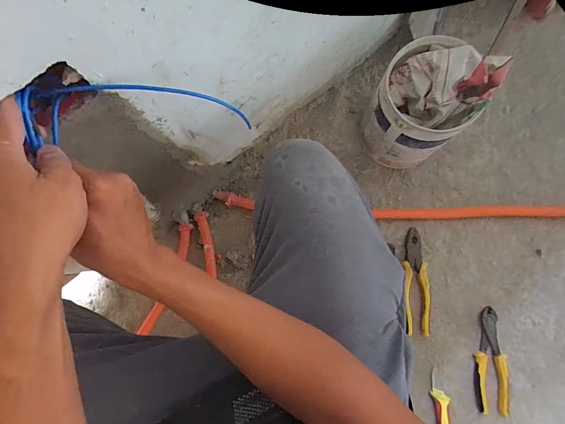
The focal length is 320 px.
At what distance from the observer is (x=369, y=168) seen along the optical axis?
2.280ft

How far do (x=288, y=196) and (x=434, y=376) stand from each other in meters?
0.507

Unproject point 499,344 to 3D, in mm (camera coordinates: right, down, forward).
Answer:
(428, 262, 627)

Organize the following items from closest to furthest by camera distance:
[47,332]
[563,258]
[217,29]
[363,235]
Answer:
[47,332], [217,29], [363,235], [563,258]

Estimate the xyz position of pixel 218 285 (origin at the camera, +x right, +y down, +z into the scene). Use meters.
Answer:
(-0.059, 0.068, 0.293)

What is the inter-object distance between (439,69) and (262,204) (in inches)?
13.43

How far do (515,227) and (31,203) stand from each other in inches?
30.77

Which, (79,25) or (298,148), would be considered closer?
(79,25)

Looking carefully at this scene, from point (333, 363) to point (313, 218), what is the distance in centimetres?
17.3

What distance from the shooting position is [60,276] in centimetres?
21.8

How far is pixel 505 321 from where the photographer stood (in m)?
0.636

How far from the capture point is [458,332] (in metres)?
0.641

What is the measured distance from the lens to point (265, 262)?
1.362ft

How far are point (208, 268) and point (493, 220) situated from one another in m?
0.604

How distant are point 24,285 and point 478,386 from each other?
29.46 inches

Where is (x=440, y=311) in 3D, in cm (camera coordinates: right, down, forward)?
(32.2, 20.3, 64.9)

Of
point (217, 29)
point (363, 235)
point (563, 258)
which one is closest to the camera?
point (217, 29)

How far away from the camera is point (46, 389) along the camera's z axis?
0.682 ft

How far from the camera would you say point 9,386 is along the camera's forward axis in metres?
0.194

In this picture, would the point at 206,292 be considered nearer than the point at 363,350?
Yes

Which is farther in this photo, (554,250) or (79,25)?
(554,250)

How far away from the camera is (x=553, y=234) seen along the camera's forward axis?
650 mm

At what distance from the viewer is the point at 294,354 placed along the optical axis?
264 mm
